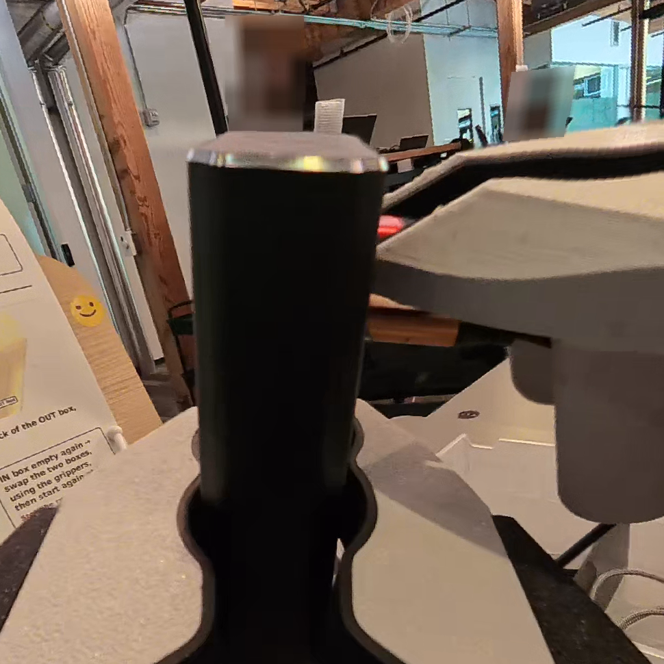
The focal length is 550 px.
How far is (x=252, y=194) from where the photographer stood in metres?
0.067

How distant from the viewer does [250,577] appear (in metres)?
0.085

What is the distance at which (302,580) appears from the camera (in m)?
0.086

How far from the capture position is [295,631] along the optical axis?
89mm

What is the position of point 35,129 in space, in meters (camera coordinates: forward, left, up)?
(3.898, 2.021, 1.312)

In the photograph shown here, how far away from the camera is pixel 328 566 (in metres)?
0.089

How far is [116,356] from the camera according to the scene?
40.7 cm

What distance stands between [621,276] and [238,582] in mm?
71

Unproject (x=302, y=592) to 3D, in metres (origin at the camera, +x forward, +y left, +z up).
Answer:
(0.087, 0.005, -0.044)

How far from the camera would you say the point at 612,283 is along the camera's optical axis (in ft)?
0.255

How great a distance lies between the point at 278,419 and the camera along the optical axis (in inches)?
3.03

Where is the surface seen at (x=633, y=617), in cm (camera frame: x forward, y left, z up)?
(39.3, -22.0, -21.2)

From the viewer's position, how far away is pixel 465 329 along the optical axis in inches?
4.10
